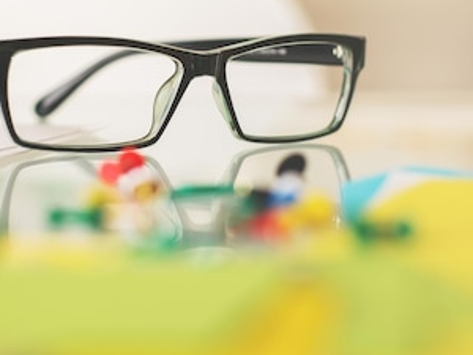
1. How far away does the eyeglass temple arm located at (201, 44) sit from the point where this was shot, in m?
0.598 m
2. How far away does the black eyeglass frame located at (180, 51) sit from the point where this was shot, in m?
0.491 m
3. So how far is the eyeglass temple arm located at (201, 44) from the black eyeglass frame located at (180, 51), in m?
0.107 m
